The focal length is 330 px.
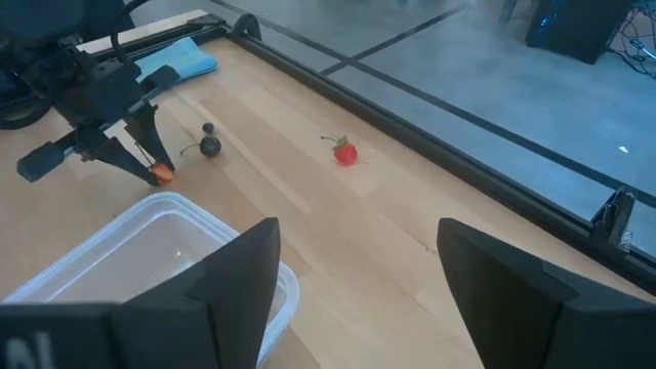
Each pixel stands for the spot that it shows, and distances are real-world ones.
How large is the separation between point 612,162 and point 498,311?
7.051ft

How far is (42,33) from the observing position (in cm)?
25.7

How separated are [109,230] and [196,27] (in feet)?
1.867

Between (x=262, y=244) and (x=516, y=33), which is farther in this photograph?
(x=516, y=33)

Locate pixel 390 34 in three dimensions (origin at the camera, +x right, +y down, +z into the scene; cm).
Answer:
(53.5, -129.9, 287.0)

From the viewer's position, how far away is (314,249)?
33.7 centimetres

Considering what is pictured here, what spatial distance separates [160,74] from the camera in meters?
0.366

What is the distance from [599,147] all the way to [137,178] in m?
2.178

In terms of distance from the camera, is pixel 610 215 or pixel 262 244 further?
pixel 610 215

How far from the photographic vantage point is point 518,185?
14.22 inches

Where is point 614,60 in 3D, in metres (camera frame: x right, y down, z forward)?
(2.084, -0.901, 2.407)

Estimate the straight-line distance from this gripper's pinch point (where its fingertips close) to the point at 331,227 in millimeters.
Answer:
248

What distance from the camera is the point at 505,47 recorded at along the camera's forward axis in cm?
262.5

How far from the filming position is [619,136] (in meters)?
1.821

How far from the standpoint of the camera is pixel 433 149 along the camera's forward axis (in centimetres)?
41.1

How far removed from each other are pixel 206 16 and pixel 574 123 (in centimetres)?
207.9

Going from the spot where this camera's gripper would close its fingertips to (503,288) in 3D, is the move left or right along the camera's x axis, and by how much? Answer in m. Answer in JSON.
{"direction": "right", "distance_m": 0.028}

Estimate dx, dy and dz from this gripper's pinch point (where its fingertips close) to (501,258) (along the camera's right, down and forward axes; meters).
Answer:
(0.029, -0.002, -0.034)

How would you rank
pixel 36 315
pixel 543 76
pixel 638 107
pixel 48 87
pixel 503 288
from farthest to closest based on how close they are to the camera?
1. pixel 543 76
2. pixel 638 107
3. pixel 48 87
4. pixel 503 288
5. pixel 36 315

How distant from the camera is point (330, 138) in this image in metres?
0.455

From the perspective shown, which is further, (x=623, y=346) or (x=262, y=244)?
(x=262, y=244)

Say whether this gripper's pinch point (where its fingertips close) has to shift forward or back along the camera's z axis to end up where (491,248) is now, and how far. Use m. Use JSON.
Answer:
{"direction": "back", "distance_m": 0.028}

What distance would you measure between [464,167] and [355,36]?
9.116ft

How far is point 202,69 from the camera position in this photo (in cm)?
58.7

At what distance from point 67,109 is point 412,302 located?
0.369m

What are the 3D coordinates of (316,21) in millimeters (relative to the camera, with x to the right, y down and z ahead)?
(-111, -1547, 3140)

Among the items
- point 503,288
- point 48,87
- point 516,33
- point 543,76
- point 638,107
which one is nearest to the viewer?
point 503,288
